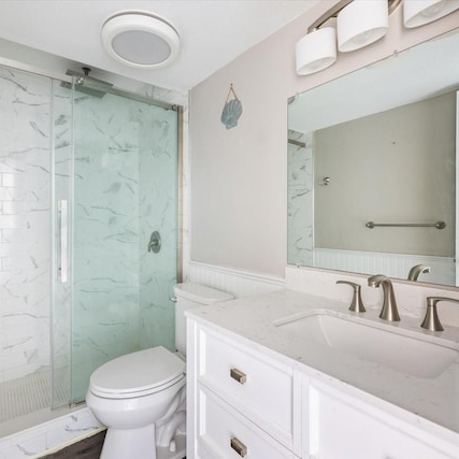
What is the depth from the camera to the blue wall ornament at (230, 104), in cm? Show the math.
Edges: (233, 85), (221, 122)
Physical size across the line of sight ≈ 23.8 cm
Size in the image = √((233 − 221)² + (122 − 85)²) = 39 px
Focal length ≈ 290 px
Distance = focal length × physical size / size in the image = 290 × 23.8 / 39 = 177.0 cm
